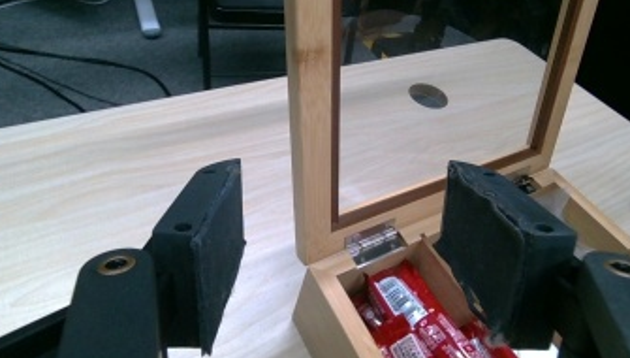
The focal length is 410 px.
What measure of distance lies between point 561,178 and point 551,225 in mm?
296

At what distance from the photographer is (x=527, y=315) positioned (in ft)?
0.25

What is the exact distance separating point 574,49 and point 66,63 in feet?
5.08

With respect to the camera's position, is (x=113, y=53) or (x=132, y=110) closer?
(x=132, y=110)

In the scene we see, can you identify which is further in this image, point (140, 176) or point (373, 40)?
point (140, 176)

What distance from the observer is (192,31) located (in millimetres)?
1641

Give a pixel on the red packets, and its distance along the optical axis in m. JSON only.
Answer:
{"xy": [437, 341], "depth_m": 0.227}

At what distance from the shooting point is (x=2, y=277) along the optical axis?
0.903 feet

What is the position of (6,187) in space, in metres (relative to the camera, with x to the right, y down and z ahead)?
(-0.247, 0.007, 0.322)

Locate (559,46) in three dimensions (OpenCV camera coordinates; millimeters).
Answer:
(169, -92, 280)

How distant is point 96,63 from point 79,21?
287 millimetres

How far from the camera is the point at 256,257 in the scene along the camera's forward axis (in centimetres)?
31.9

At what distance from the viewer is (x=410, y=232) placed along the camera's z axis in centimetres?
26.6

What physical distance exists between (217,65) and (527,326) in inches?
61.68

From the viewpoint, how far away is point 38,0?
1.60 meters

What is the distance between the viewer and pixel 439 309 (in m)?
0.24

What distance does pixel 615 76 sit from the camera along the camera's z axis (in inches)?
37.98

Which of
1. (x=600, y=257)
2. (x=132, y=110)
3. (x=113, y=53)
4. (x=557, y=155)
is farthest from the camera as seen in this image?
(x=113, y=53)
